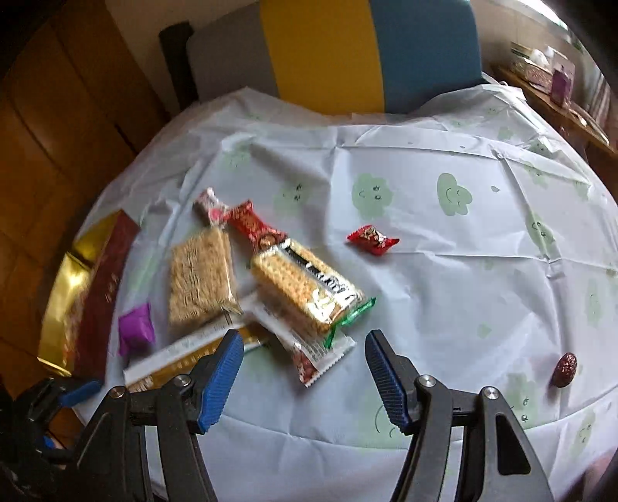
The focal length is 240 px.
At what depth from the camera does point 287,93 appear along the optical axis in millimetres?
680

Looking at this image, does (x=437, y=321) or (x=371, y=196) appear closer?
(x=437, y=321)

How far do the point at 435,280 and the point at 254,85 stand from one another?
903 mm

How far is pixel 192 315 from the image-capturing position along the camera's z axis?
0.192m

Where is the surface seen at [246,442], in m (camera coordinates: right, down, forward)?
(-0.045, 0.136, 0.148)

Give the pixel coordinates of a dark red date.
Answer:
(566, 369)

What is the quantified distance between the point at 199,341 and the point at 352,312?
0.135m

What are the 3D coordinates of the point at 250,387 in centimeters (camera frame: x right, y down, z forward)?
(-4.3, 9.5, 17.1)

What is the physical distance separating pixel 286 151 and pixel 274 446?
0.338 metres

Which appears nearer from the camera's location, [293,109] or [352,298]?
[352,298]

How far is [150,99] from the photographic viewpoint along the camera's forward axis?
0.907m

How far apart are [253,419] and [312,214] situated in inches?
7.88

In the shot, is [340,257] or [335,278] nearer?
[335,278]

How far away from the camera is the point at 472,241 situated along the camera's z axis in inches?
7.38

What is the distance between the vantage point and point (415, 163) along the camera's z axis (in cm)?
25.0

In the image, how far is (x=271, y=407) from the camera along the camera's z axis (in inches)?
6.31

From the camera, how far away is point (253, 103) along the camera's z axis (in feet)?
1.997

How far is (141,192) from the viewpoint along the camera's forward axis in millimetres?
397

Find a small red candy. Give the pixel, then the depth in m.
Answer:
(372, 238), 0.200 m

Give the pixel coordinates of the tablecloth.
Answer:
(444,270)
